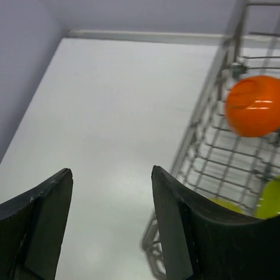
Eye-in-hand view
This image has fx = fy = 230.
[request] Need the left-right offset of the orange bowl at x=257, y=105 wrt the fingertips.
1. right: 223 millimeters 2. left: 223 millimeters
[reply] 1. right: 223 millimeters
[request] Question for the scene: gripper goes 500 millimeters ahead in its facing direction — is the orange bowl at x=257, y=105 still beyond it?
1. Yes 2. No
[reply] 2. No
